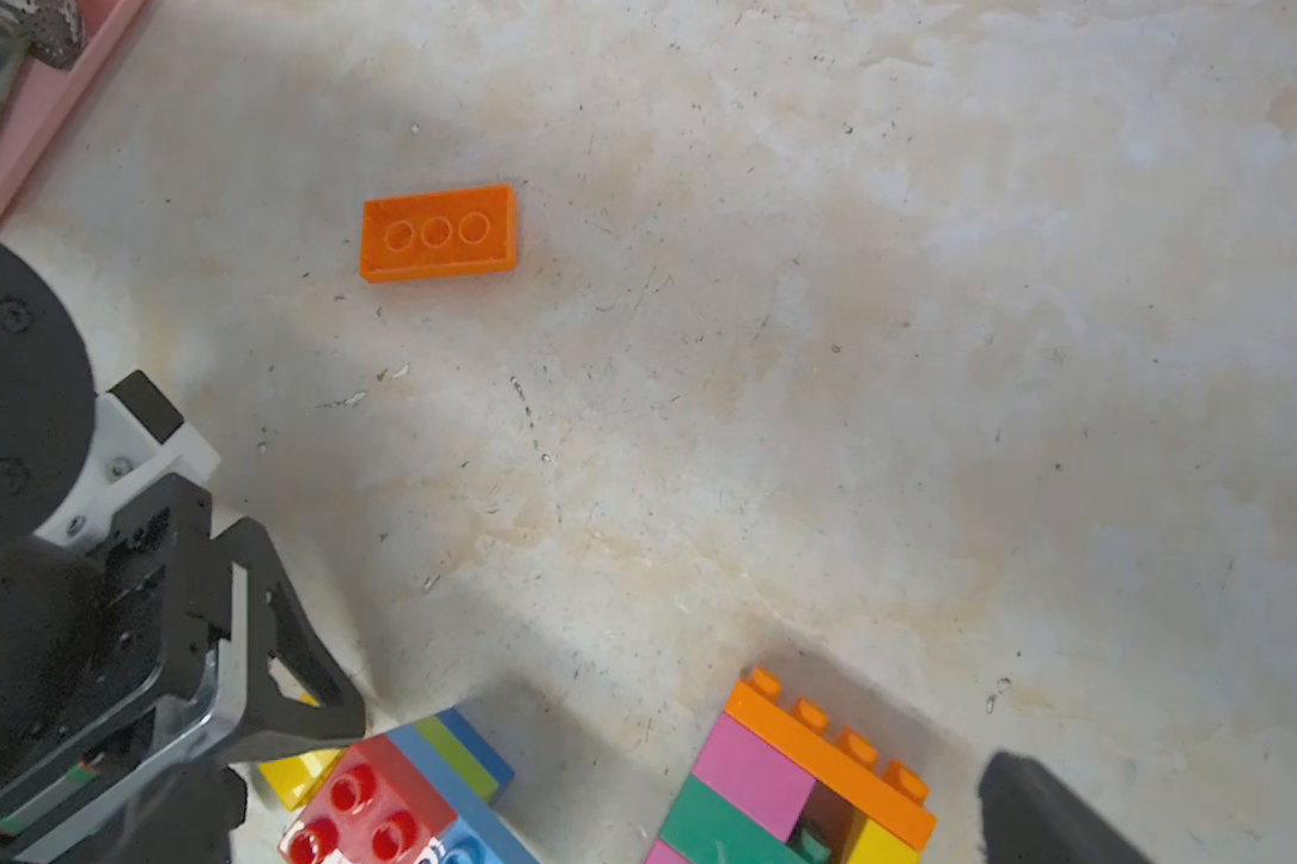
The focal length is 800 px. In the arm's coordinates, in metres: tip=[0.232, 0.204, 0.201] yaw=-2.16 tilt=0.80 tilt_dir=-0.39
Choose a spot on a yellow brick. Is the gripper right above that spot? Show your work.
Yellow brick: pixel (880, 861)
Where the gripper would land: (718, 666)
Offset right in the picture: about 0.045 m
Offset up in the picture: about -0.043 m
Picture right, in the arm's axes = (cos(yaw), sin(yaw)) = (cos(-2.16), sin(-2.16)) = (-0.556, -0.831)
Picture up, in the arm's axes = (-sin(yaw), cos(yaw)) = (0.831, -0.556)
Move = offset right * picture right + offset up * picture up = 0.045 * (-0.556, -0.831) + (-0.043) * (0.831, -0.556) = (-0.061, -0.013) m
New position = tip + move = (0.232, 0.204) + (-0.061, -0.013) = (0.171, 0.191) m
Length of the move = sqrt((-0.061)^2 + (-0.013)^2) = 0.062 m
Lined up (within 0.02 m)? 0.062 >= 0.02, so no
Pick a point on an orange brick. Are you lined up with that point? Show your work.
Orange brick: pixel (449, 232)
Where the gripper would land: (718, 666)
Offset right in the picture: about -0.101 m
Offset up in the picture: about 0.148 m
Picture right, in the arm's axes = (cos(yaw), sin(yaw)) = (cos(-2.16), sin(-2.16)) = (-0.556, -0.831)
Picture up, in the arm's axes = (-sin(yaw), cos(yaw)) = (0.831, -0.556)
Move = offset right * picture right + offset up * picture up = -0.101 * (-0.556, -0.831) + 0.148 * (0.831, -0.556) = (0.179, 0.002) m
New position = tip + move = (0.232, 0.204) + (0.179, 0.002) = (0.411, 0.206) m
Length of the move = sqrt(0.179^2 + 0.002^2) = 0.179 m
Lined up (within 0.02 m)? 0.179 >= 0.02, so no
